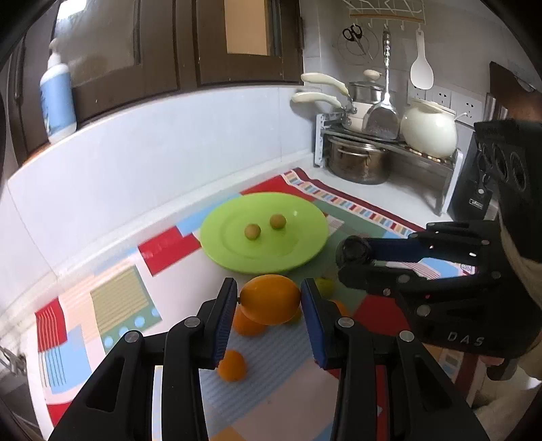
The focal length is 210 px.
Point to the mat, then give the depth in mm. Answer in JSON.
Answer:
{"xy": [119, 299], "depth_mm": 251}

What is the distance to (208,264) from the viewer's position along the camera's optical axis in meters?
0.313

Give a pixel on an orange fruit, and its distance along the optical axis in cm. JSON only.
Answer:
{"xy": [269, 299], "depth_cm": 11.3}

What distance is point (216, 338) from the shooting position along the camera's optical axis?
74 millimetres

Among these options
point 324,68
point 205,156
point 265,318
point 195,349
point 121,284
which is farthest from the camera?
point 324,68

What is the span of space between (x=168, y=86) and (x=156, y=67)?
0.052m

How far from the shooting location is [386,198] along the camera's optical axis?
45.3cm

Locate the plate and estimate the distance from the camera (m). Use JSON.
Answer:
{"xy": [305, 244], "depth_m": 0.321}

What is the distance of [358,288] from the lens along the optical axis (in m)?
0.123

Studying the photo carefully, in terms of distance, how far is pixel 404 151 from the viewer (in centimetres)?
38.4

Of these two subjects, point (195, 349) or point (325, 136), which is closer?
point (195, 349)

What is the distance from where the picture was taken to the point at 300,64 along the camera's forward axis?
1.594 ft

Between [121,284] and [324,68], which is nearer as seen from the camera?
[121,284]

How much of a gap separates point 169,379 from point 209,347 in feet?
0.077

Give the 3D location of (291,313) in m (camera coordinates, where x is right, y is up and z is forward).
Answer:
(0.014, -0.050, 0.118)

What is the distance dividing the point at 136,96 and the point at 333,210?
1.499 ft

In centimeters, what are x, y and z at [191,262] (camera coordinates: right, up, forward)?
(-12.3, -5.2, 31.6)

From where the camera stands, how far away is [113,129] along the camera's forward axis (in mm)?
227

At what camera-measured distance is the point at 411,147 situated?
388 mm

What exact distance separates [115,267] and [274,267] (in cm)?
27.9
